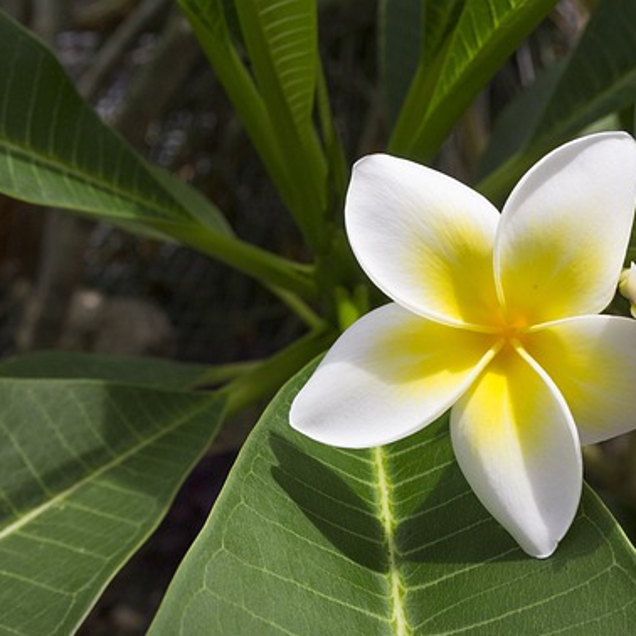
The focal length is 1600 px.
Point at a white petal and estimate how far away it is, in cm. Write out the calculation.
Pixel: (520, 451)
Opposite edges: (495, 360), (547, 556)
Span in the image = √((547 − 495)² + (556 − 360)²) = 203 px
Actual span ≈ 3.7 cm
Distance = focal length × actual span ÷ span in the image = 1600 × 3.7 ÷ 203 = 29.2 cm
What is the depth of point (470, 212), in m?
0.30
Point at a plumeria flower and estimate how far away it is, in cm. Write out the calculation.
Pixel: (502, 328)
Opposite edges: (471, 190), (539, 554)
Span in the image = √((539 − 471)² + (554 − 190)²) = 370 px
Actual span ≈ 6.8 cm
Distance = focal length × actual span ÷ span in the image = 1600 × 6.8 ÷ 370 = 29.4 cm
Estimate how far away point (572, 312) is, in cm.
29.6
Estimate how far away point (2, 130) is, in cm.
36.8
